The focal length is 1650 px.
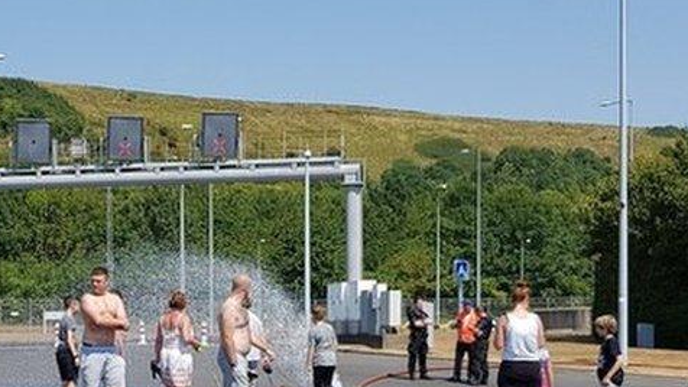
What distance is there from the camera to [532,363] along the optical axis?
53.7 feet

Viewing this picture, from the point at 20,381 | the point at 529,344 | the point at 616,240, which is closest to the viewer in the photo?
the point at 529,344

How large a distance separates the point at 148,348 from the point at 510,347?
29722 mm

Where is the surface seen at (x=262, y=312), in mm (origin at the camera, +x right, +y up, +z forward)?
(-2825, -4128, 57058)

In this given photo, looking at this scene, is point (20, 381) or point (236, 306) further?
point (20, 381)

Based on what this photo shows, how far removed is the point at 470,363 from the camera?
99.9ft

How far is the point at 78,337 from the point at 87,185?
3604 cm

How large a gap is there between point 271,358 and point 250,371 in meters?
0.32

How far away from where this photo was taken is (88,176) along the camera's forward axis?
54.9 m

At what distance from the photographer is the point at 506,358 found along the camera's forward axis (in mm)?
16454

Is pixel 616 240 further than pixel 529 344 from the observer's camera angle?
Yes

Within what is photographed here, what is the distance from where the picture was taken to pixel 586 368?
36.6 metres

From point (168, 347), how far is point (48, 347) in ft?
104

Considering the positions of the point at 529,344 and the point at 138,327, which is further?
the point at 138,327

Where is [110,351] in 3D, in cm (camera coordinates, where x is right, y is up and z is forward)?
(-237, -161, 1664)

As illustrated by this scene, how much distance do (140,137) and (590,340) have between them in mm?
16988

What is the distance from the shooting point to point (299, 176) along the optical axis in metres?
52.6

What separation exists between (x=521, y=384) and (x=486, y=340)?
594 inches

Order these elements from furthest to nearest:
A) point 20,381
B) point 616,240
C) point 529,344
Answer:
point 616,240 → point 20,381 → point 529,344

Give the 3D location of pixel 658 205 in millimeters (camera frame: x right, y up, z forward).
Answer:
(9380, -381, 50049)

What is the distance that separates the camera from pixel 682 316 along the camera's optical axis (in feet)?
160

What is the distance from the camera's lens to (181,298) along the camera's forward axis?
1830 centimetres

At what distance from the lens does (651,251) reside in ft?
166
